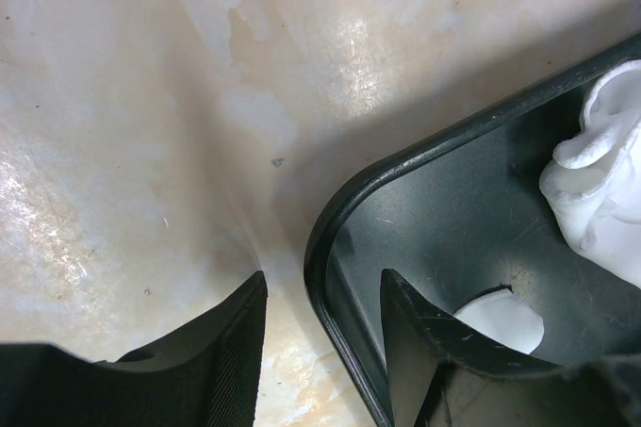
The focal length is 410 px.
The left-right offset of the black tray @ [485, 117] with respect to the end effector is 0.050 m right.
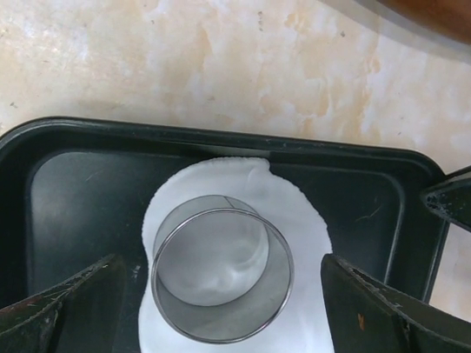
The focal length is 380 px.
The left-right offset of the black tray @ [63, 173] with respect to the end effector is 0.079 m left.
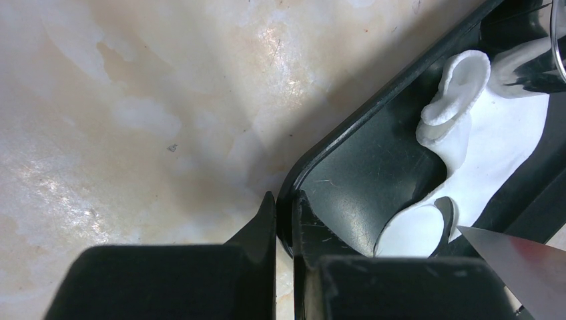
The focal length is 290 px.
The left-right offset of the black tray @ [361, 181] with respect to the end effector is 0.044 m right.
